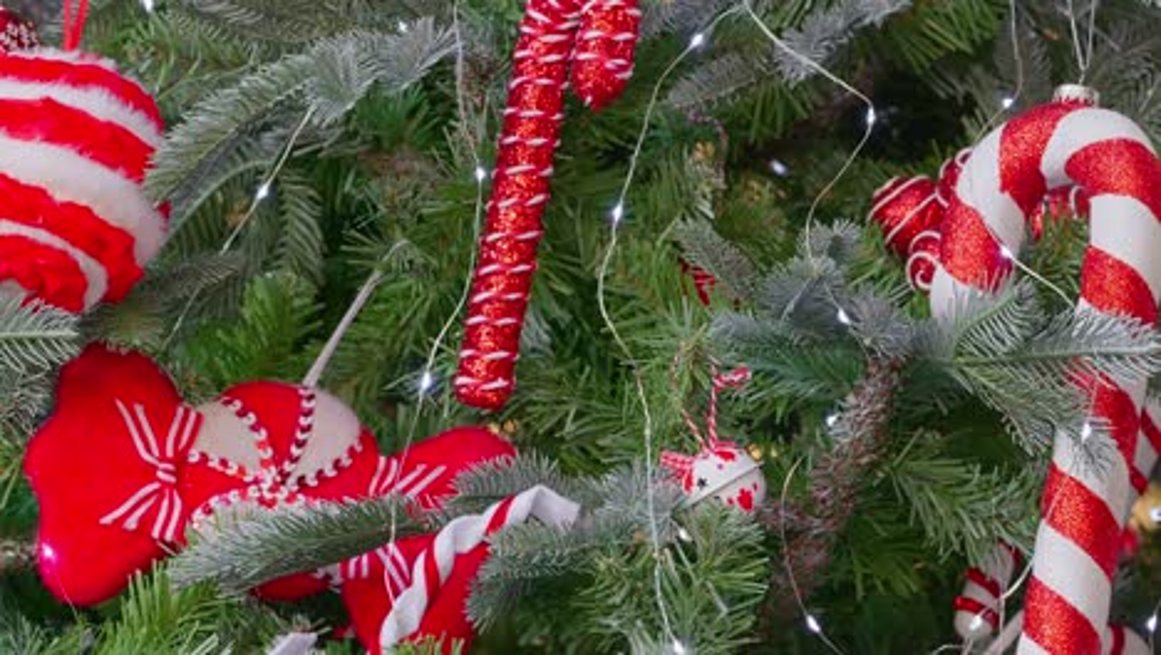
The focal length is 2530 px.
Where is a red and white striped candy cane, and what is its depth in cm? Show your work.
Pixel: (462, 547)
Opposite edges: (380, 628), (551, 490)
Apparent size = √((551 - 380)² + (628 - 490)²) = 220 px
Real size ≈ 8.3 cm
Depth = focal length · real size / apparent size = 2530 · 8.3 / 220 = 95.5 cm
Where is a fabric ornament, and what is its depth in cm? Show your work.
Pixel: (204, 470)
Opposite edges: (31, 480), (507, 445)
Apparent size = √((507 - 31)² + (480 - 445)²) = 477 px
Real size ≈ 18.9 cm
Depth = focal length · real size / apparent size = 2530 · 18.9 / 477 = 100.2 cm
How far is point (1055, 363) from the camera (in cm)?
91.4
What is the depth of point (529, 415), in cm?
109.4
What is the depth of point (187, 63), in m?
1.137
